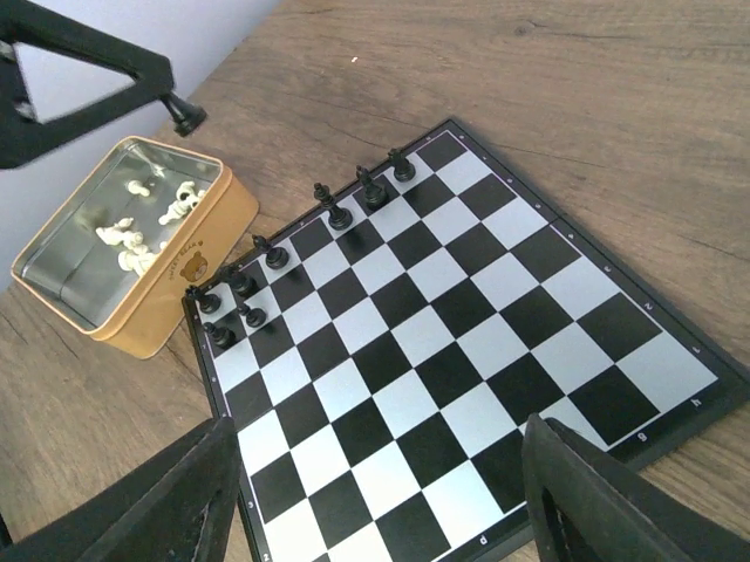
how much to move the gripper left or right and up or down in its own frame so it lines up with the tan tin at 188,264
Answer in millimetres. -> Move the gripper 164 millimetres left and 81 millimetres down.
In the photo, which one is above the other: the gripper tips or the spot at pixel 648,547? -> In the photo, the gripper tips are above the spot at pixel 648,547.
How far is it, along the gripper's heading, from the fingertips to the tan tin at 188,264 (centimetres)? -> 28.6 centimetres along the approach axis.
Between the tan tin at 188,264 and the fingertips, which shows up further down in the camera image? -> The fingertips are further down in the camera image.
